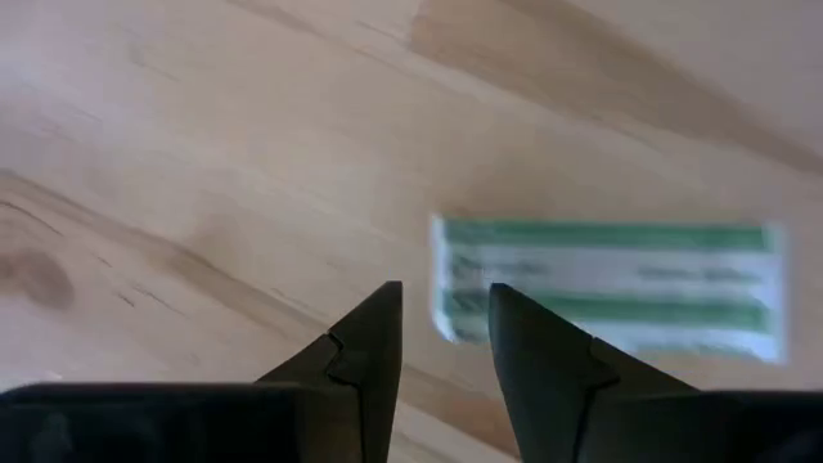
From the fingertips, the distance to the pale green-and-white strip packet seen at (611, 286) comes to 4.3 centimeters.
